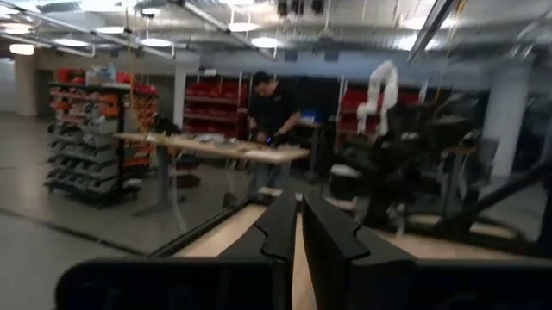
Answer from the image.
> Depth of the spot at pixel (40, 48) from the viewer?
It's about 5.49 m away.
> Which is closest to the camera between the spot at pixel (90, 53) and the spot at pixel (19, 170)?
The spot at pixel (19, 170) sits closer.
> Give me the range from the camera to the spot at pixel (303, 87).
Somewhere near 4.86 m.
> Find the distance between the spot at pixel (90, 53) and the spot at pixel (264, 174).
Roughly 5.21 m.
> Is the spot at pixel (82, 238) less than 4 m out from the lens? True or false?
true
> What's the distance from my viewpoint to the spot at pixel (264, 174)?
Depth: 2.67 m.
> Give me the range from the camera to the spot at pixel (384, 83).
Roughly 2.33 m.
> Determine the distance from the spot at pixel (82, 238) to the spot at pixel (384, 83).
My estimate is 3.01 m.
